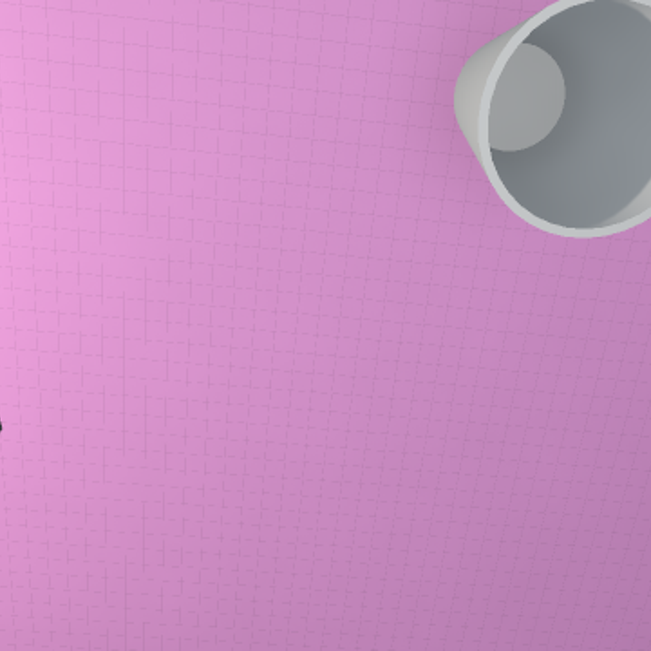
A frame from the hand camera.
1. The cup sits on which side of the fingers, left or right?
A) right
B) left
A) right
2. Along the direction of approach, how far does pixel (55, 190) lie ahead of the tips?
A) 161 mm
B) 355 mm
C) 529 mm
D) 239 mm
D) 239 mm
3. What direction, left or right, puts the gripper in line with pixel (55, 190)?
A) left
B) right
A) left
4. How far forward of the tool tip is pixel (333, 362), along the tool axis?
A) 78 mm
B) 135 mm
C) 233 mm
C) 233 mm
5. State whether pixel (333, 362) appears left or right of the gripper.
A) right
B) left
B) left
